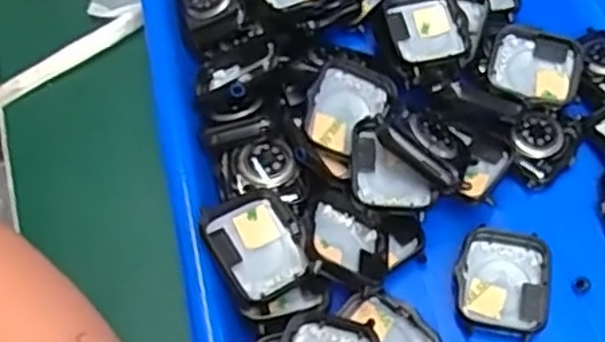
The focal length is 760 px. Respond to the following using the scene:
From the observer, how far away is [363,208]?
1.021ft

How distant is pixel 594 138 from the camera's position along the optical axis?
345 millimetres

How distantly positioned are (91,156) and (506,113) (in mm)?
222

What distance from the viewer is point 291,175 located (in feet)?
1.074

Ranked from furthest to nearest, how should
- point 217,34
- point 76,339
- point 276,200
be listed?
1. point 217,34
2. point 276,200
3. point 76,339

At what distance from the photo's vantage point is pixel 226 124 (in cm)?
33.6

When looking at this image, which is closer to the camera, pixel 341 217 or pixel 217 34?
pixel 341 217

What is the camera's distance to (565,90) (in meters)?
0.352

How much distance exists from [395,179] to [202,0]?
136 mm

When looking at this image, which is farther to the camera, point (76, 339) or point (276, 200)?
point (276, 200)

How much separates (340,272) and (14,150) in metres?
0.197

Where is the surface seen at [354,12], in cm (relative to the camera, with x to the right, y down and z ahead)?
(2.7, -8.0, 38.0)

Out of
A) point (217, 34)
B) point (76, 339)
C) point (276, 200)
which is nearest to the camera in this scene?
point (76, 339)

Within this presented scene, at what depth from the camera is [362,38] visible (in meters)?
0.383

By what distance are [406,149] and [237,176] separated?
0.246 feet

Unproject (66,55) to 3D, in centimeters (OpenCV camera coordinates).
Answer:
(-11.6, -5.7, 38.6)

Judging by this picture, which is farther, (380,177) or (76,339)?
(380,177)

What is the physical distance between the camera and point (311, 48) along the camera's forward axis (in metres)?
0.363

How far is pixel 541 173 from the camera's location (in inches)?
13.20

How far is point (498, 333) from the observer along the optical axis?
30.3 cm

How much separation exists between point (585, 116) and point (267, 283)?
170mm

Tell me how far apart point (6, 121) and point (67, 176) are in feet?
0.146

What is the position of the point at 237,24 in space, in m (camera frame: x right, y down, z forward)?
(-0.031, -0.070, 0.367)
